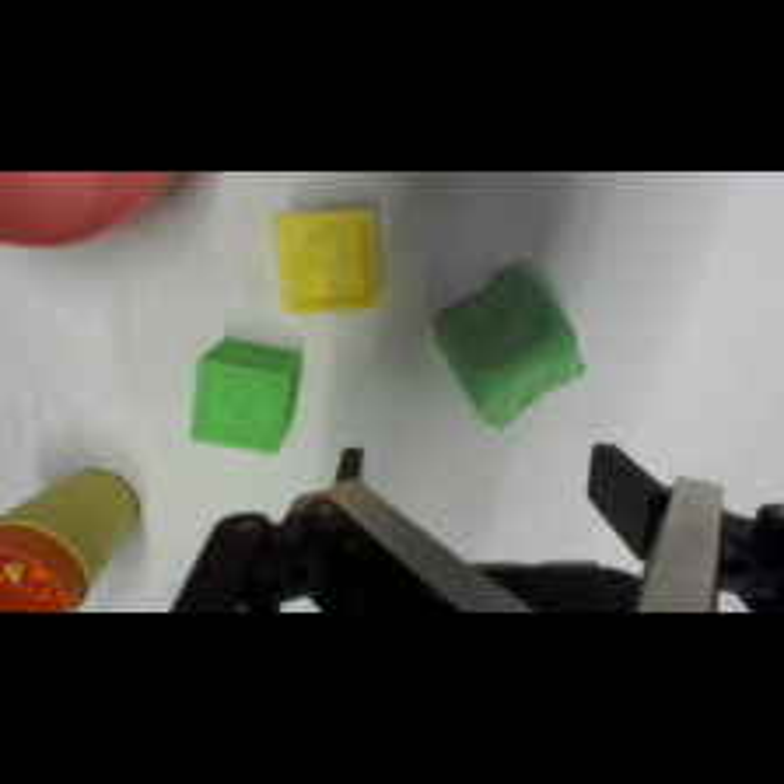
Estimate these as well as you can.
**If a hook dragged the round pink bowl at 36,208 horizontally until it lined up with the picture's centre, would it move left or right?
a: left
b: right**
b

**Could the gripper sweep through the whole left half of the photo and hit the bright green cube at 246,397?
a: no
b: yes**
b

